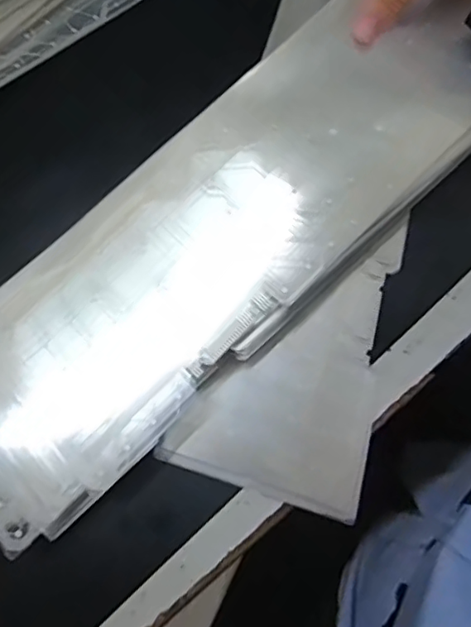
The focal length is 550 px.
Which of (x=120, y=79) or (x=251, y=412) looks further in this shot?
(x=120, y=79)

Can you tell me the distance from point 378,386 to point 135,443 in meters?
0.140

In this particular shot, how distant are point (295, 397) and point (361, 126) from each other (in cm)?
16.5

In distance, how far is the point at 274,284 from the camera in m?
0.311

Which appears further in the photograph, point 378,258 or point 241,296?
point 378,258

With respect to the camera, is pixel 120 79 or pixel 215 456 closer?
pixel 215 456

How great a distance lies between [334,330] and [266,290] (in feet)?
0.174

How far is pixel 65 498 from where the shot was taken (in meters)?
0.300

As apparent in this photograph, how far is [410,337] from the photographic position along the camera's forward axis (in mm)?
344

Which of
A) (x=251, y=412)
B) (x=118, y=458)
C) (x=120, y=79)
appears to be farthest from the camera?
(x=120, y=79)

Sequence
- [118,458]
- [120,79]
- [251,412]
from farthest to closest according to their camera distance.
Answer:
[120,79] → [251,412] → [118,458]

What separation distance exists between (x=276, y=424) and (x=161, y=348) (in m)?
0.079

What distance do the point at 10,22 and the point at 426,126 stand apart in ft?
0.974

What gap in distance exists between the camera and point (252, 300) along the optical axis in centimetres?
30.8

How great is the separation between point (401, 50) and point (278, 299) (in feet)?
0.593

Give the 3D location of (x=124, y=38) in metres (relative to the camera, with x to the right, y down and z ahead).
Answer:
(-0.118, -0.295, 0.544)

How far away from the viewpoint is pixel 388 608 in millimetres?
452

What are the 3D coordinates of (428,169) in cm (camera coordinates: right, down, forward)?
(11.3, -8.7, 33.4)

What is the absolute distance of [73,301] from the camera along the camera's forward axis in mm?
317

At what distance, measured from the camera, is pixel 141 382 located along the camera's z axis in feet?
1.004

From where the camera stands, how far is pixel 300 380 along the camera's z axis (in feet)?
1.097

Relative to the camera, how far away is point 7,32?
1.179ft

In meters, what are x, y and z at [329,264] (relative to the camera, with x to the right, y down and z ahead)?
(0.051, -0.029, 0.316)
